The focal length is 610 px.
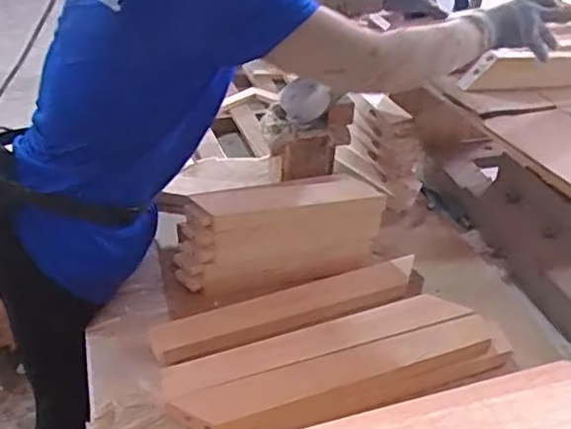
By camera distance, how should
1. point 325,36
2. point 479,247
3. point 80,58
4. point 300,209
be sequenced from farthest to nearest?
point 479,247
point 300,209
point 80,58
point 325,36

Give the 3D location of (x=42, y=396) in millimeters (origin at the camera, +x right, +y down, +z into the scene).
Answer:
(-404, 304, 1009)

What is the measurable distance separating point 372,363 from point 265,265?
244 millimetres

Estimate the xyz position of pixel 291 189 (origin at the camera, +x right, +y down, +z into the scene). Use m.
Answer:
(0.010, -0.039, 0.937)

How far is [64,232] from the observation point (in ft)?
2.761

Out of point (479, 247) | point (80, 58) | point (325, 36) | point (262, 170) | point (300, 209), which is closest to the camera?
point (325, 36)

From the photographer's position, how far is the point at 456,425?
0.476 m

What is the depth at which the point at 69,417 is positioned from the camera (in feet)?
3.329

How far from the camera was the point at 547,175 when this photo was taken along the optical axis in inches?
32.15

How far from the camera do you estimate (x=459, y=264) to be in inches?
40.38

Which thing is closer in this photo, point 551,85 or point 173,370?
point 173,370

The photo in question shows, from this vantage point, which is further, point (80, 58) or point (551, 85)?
point (551, 85)

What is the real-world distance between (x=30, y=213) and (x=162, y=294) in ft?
0.759

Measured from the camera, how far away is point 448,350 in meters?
0.802

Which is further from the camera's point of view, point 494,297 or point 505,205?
point 505,205

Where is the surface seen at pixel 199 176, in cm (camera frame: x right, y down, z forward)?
(-17.1, -7.5, 120.0)

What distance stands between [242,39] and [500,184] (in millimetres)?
619

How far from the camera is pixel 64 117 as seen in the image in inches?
32.85

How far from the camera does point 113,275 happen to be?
899 mm

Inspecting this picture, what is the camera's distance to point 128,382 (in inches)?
31.51

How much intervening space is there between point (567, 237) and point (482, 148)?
1.065 ft

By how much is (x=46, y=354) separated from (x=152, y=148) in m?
0.398

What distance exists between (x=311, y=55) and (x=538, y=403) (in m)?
0.451
